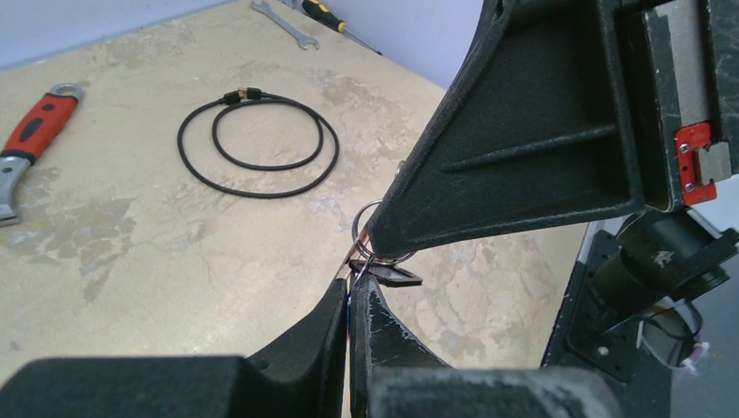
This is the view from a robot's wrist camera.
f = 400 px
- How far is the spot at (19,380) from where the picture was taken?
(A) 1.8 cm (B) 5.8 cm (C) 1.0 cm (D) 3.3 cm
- (D)
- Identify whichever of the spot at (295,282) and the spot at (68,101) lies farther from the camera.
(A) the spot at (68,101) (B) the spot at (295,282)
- (A)
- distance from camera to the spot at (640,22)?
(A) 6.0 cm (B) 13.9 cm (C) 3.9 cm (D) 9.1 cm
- (D)
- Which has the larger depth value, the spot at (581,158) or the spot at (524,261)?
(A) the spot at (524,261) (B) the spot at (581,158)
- (A)
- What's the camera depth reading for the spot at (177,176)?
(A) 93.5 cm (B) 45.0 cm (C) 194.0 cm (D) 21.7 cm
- (B)
